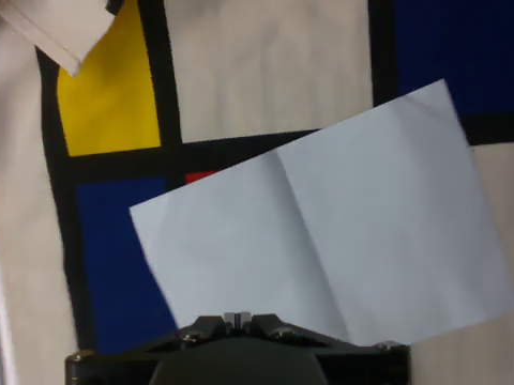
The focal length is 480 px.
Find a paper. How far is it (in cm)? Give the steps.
Location: (334, 235)
Opposite edges: (170, 308), (482, 193)
Size in the image = √((482 - 170)² + (308 - 193)²) = 333 px
Real size ≈ 25.7 cm
Distance from the camera = focal length · real size / size in the image = 480 · 25.7 / 333 = 37.0 cm
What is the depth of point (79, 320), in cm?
43.6
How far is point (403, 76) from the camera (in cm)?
36.1
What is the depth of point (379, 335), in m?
0.381
